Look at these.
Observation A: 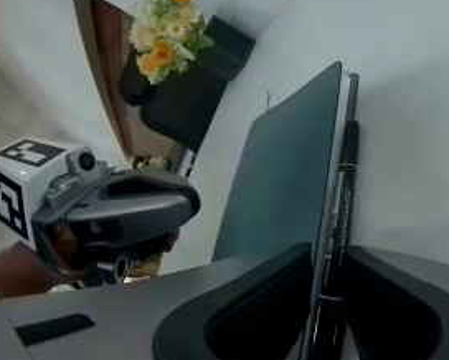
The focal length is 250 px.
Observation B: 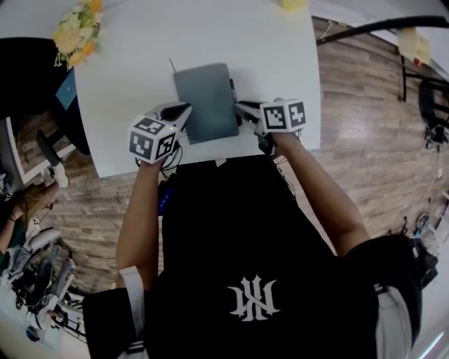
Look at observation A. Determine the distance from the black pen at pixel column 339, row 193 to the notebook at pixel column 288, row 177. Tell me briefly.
4.1 cm
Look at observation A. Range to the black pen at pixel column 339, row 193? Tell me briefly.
Its depth is about 12.3 cm.
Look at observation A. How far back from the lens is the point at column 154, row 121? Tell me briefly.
Approximately 114.5 cm.
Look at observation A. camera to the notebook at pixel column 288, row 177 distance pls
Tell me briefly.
Maybe 15.7 cm.
